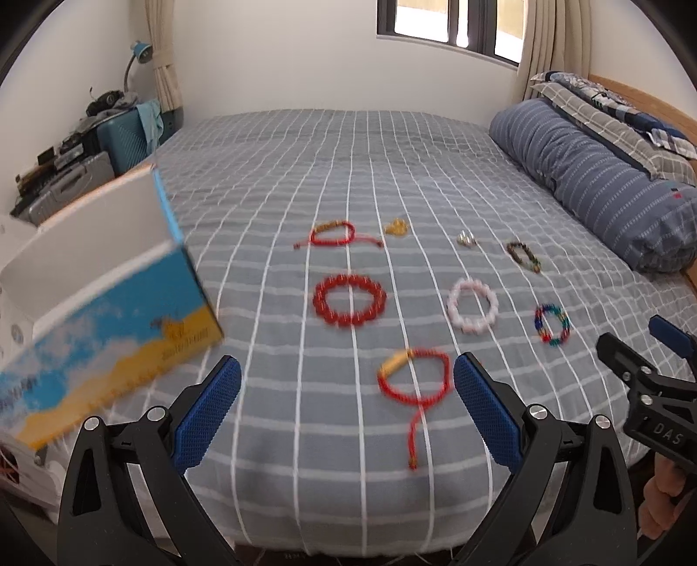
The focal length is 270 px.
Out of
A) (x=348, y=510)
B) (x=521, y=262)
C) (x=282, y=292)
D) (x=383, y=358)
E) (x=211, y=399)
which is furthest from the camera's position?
(x=521, y=262)

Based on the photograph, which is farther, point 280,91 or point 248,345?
point 280,91

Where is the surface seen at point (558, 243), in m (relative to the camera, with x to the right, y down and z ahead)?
(0.398, -0.082, 0.385)

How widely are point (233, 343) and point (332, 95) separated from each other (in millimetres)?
1169

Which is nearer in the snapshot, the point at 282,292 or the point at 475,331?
the point at 475,331

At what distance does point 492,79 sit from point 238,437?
150.4 centimetres

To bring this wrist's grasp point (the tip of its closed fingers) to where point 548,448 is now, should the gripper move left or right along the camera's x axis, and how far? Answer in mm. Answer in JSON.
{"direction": "right", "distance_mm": 54}

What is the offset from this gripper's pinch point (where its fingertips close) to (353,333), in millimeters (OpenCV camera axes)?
(6, 10, 123)

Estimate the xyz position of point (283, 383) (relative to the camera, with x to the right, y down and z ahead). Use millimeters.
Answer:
(-54, 82, 210)

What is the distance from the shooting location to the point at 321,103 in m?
1.000

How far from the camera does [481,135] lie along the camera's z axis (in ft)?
2.978

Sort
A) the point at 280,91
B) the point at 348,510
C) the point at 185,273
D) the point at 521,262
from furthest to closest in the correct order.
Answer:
1. the point at 280,91
2. the point at 521,262
3. the point at 185,273
4. the point at 348,510

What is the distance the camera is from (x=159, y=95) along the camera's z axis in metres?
0.751

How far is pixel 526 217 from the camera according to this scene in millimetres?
465

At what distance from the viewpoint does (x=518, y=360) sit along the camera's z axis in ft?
0.739

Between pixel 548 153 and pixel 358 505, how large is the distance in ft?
3.068

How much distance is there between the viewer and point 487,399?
0.078 m

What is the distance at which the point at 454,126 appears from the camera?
93.7 cm

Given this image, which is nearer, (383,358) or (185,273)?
(185,273)

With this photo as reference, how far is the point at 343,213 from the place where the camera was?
418mm

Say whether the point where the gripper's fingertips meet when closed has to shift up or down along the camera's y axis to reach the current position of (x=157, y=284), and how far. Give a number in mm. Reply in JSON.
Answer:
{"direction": "up", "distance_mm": 37}

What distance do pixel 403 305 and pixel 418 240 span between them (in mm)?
128

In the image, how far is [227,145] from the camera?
79.9cm

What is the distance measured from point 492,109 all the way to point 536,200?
2.525 ft

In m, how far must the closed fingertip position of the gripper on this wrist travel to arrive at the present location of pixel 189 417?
0.082

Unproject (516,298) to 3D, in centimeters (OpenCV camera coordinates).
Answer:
(21.2, 1.5, 28.8)

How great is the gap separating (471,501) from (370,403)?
4.63 inches
